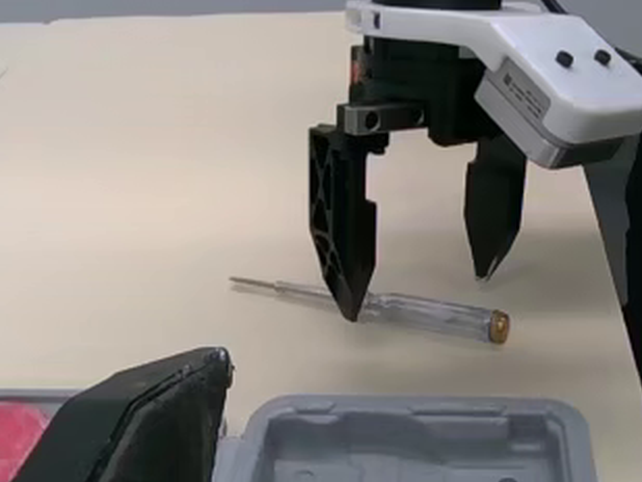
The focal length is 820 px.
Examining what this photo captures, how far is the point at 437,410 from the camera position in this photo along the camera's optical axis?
0.281 meters

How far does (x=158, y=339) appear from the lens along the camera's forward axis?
0.355 meters

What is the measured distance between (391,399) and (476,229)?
3.70 inches

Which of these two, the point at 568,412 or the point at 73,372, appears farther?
the point at 73,372

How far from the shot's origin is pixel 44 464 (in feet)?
0.235

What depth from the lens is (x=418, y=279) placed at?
371mm

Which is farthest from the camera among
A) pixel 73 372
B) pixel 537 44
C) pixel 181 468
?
pixel 73 372

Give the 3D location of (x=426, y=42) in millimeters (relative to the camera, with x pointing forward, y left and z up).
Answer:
(271, -35, 65)

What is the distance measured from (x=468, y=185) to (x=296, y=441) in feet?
0.421

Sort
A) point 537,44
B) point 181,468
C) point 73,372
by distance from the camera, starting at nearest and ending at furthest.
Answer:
point 181,468 < point 537,44 < point 73,372

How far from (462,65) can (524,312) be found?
123 millimetres

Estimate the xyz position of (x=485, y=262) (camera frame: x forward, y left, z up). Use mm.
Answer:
(351, -71, -10)

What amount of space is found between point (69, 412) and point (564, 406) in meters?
0.227

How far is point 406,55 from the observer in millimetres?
278

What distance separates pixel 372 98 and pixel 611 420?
0.146m

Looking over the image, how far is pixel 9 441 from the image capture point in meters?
0.291

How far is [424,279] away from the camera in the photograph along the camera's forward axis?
37.1 centimetres

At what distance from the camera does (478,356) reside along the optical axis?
0.328 m

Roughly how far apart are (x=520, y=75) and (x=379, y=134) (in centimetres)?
6.2

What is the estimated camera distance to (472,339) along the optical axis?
13.27 inches

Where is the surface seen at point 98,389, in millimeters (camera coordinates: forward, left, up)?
(84, 22, -15)
